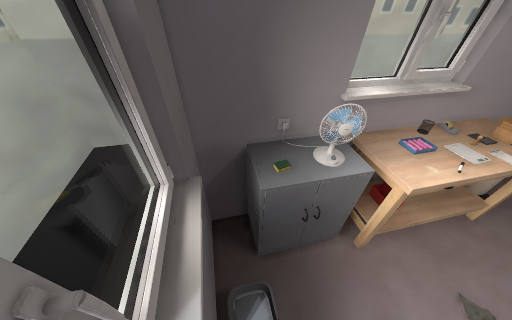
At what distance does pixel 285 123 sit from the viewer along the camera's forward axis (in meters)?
1.312

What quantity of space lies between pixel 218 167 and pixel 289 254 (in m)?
0.997

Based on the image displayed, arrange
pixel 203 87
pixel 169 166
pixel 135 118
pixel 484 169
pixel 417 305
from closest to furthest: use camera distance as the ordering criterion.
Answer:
pixel 135 118 < pixel 169 166 < pixel 203 87 < pixel 484 169 < pixel 417 305

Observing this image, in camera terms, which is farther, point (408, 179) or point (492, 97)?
point (492, 97)

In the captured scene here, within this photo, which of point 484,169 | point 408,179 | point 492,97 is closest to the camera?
point 408,179

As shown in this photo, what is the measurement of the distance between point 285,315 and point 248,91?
1.563m

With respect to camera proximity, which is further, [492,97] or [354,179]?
[492,97]

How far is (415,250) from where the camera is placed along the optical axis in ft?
5.600

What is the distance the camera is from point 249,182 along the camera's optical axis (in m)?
1.506

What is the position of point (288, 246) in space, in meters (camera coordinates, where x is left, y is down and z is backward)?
(-0.284, 0.757, -1.637)

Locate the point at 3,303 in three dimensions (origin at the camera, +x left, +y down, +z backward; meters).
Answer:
(0.265, 0.150, -0.196)

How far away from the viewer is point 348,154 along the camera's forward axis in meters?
1.312

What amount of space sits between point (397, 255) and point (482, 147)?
1.087 m

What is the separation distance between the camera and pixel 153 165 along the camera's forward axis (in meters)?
0.759

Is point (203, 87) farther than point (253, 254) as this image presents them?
No

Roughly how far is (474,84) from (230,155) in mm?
2052

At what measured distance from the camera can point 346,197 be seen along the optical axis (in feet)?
4.331

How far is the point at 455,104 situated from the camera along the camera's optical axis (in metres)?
1.617

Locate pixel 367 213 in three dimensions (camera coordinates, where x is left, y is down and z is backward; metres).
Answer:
(-1.020, 0.489, -1.711)

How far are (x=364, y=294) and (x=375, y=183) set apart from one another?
1058 mm

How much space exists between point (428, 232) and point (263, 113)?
2.029 meters

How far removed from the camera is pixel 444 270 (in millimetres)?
1582

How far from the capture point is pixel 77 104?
2.526 meters
